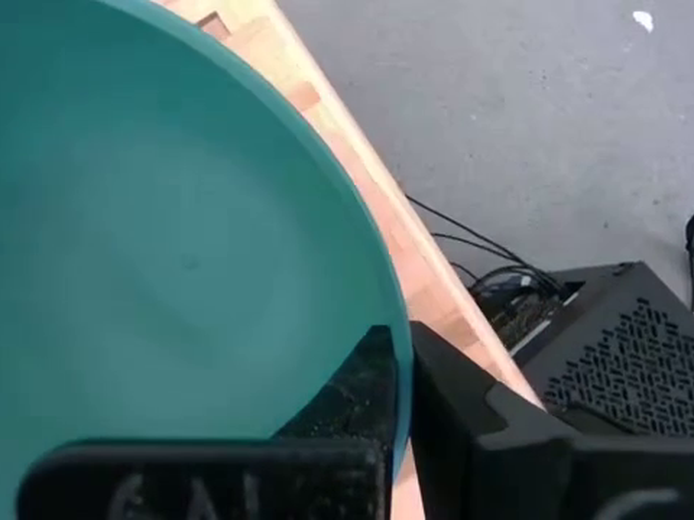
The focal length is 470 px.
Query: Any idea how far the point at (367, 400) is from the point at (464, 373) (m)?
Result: 0.020 m
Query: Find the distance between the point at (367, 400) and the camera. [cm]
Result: 6.8 cm
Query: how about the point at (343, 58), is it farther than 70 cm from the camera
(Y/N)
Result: Y
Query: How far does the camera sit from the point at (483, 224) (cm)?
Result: 110.0 cm
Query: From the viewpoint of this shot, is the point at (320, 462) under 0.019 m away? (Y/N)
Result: N
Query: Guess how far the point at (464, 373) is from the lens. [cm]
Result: 7.9 cm
